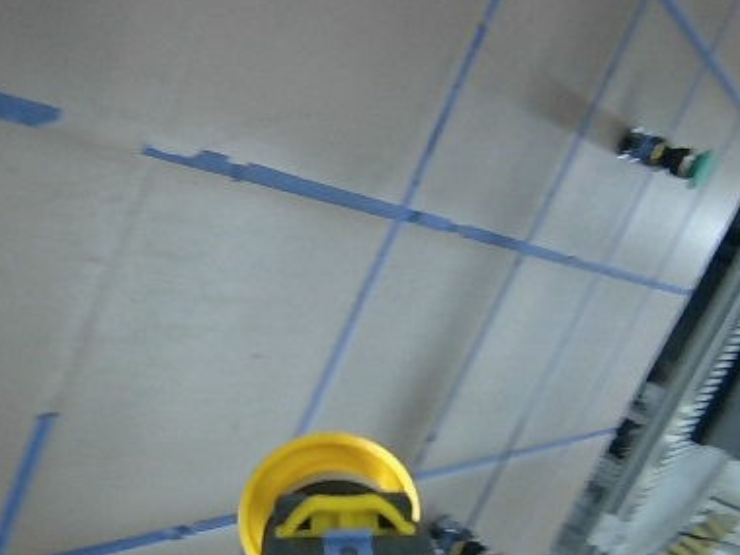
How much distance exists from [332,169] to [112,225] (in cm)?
16.4

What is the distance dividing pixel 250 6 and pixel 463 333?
44.0 centimetres

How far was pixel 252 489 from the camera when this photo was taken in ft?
0.594

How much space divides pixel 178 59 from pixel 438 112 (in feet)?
0.796

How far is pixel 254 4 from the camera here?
17.13 inches

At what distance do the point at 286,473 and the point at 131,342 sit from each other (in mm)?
301

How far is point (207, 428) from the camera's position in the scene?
55.4 cm

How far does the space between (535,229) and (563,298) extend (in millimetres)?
175

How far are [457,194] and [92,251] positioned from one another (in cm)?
34.2

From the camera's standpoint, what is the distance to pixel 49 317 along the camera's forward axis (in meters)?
0.409

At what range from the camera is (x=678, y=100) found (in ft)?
3.283

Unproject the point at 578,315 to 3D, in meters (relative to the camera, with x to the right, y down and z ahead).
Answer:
(0.237, 0.045, 1.066)

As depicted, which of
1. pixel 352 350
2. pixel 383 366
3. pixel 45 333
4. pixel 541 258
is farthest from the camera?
pixel 541 258

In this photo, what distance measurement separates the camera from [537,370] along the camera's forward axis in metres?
1.030

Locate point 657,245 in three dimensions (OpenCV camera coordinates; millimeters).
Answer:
(358, -39, 1187)

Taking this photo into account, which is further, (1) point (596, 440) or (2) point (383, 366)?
(1) point (596, 440)

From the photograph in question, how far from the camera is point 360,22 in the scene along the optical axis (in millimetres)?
507

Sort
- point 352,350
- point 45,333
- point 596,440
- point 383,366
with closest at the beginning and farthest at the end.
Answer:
point 45,333
point 352,350
point 383,366
point 596,440

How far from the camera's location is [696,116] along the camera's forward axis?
1.076m

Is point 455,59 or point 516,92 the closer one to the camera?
point 455,59

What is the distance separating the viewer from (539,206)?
0.828m

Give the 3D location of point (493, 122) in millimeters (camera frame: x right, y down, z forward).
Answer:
(89, -113, 685)

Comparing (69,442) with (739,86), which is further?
(739,86)
